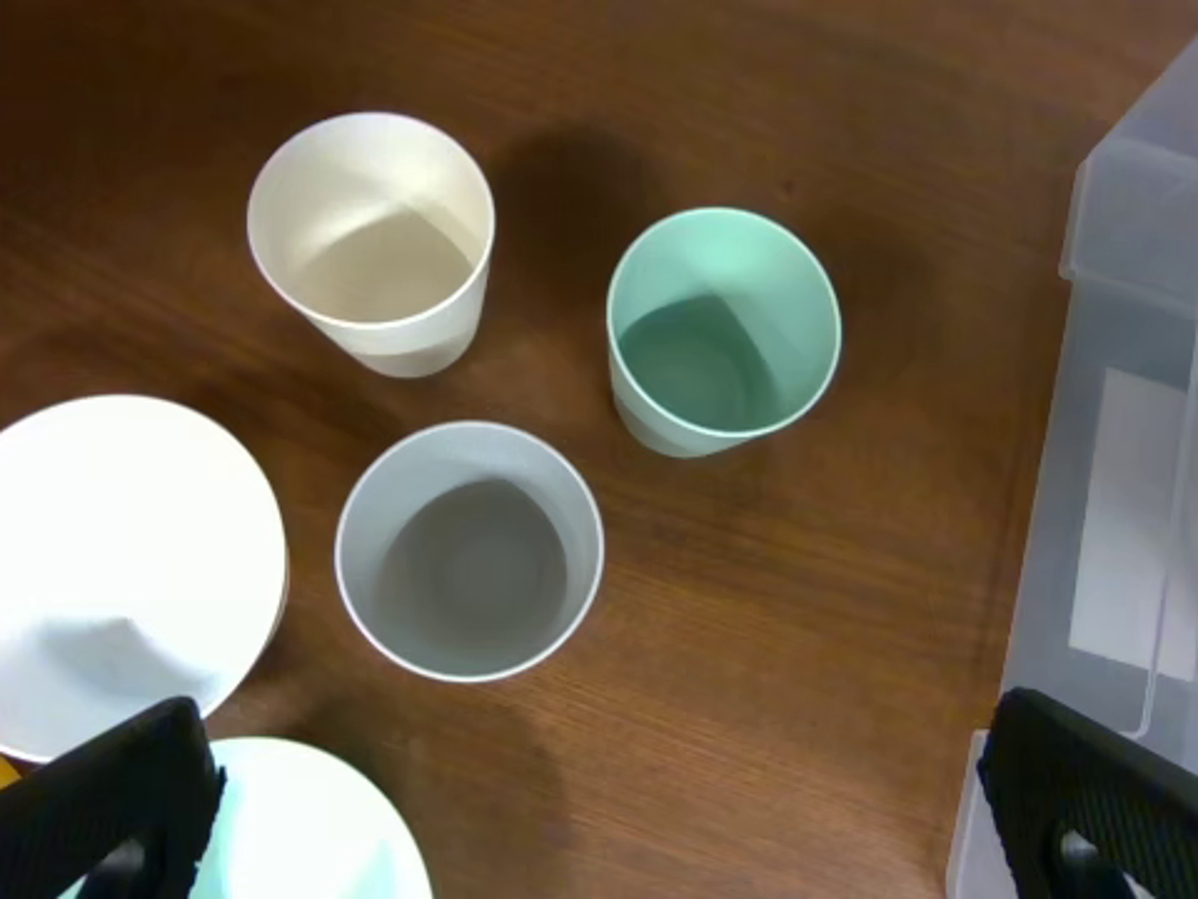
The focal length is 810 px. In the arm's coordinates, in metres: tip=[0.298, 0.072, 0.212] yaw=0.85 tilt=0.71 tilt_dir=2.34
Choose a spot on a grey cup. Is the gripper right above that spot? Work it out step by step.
Grey cup: pixel (470, 550)
Spot straight below the gripper: (565, 682)
Offset right in the image ≈ -0.039 m
Offset up in the image ≈ 0.050 m
Image right, in the arm's axes = (cos(yaw), sin(yaw)) = (cos(0.85), sin(0.85)) = (0.660, 0.751)
Image up, in the arm's axes = (-sin(yaw), cos(yaw)) = (-0.751, 0.660)
Move = offset right × image right + offset up × image up = -0.039 × (0.660, 0.751) + 0.050 × (-0.751, 0.660) = (-0.063, 0.004) m
Goal = tip + move = (0.298, 0.072) + (-0.063, 0.004) = (0.235, 0.076) m
Length of the move = √((-0.063)² + 0.004²) = 0.063 m
Lined up (within 0.02 m)? 0.063 ≥ 0.02, so no
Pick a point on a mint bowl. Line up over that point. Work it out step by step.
Mint bowl: pixel (320, 825)
Spot straight below the gripper: (565, 682)
Offset right in the image ≈ -0.088 m
Offset up in the image ≈ -0.051 m
Image right, in the arm's axes = (cos(yaw), sin(yaw)) = (cos(0.85), sin(0.85)) = (0.660, 0.751)
Image up, in the arm's axes = (-sin(yaw), cos(yaw)) = (-0.751, 0.660)
Move = offset right × image right + offset up × image up = -0.088 × (0.660, 0.751) + (-0.051) × (-0.751, 0.660) = (-0.020, -0.100) m
Goal = tip + move = (0.298, 0.072) + (-0.020, -0.100) = (0.278, -0.028) m
Length of the move = √((-0.020)² + (-0.100)²) = 0.102 m
Already lined up (within 0.02 m)? 0.102 ≥ 0.02, so no
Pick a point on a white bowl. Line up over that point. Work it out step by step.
White bowl: pixel (96, 573)
Spot straight below the gripper: (565, 682)
Offset right in the image ≈ -0.180 m
Offset up in the image ≈ 0.039 m
Image right, in the arm's axes = (cos(yaw), sin(yaw)) = (cos(0.85), sin(0.85)) = (0.660, 0.751)
Image up, in the arm's axes = (-sin(yaw), cos(yaw)) = (-0.751, 0.660)
Move = offset right × image right + offset up × image up = -0.180 × (0.660, 0.751) + 0.039 × (-0.751, 0.660) = (-0.148, -0.109) m
Goal = tip + move = (0.298, 0.072) + (-0.148, -0.109) = (0.150, -0.037) m
Length of the move = √((-0.148)² + (-0.109)²) = 0.184 m
Already lined up (within 0.02 m)? 0.184 ≥ 0.02, so no
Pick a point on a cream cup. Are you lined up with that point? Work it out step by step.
Cream cup: pixel (375, 238)
Spot straight below the gripper: (565, 682)
Offset right in the image ≈ -0.080 m
Offset up in the image ≈ 0.168 m
Image right, in the arm's axes = (cos(yaw), sin(yaw)) = (cos(0.85), sin(0.85)) = (0.660, 0.751)
Image up, in the arm's axes = (-sin(yaw), cos(yaw)) = (-0.751, 0.660)
Move = offset right × image right + offset up × image up = -0.080 × (0.660, 0.751) + 0.168 × (-0.751, 0.660) = (-0.179, 0.051) m
Goal = tip + move = (0.298, 0.072) + (-0.179, 0.051) = (0.119, 0.123) m
Length of the move = √((-0.179)² + 0.051²) = 0.186 m
Lined up (within 0.02 m)? 0.186 ≥ 0.02, so no
